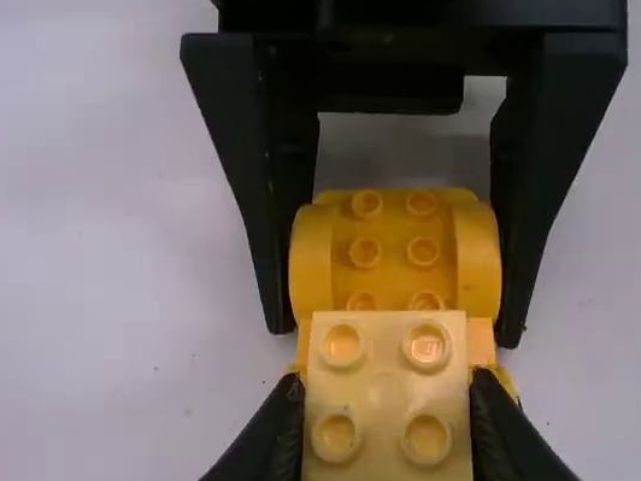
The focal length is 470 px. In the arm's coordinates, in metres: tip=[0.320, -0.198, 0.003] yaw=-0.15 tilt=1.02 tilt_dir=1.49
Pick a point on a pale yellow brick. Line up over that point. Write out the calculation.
Pale yellow brick: at (386, 411)
Going straight down, the gripper lands at: (386, 399)
Gap right in the picture ≈ 0.001 m
Gap up in the picture ≈ -0.004 m
Picture right, in the arm's axes = (cos(yaw), sin(yaw)) = (cos(-0.15), sin(-0.15)) = (0.989, -0.149)
Picture up, in the arm's axes = (-sin(yaw), cos(yaw)) = (0.149, 0.989)
Move = gap right · picture right + gap up · picture up = 0.001 · (0.989, -0.149) + (-0.004) · (0.149, 0.989) = (0.000, -0.004) m
Goal = tip + move = (0.320, -0.198) + (0.000, -0.004) = (0.320, -0.202) m
Length of the move = √(0.000² + (-0.004)²) = 0.004 m
Lined up before the move (within 0.02 m)? 0.004 < 0.02, so yes
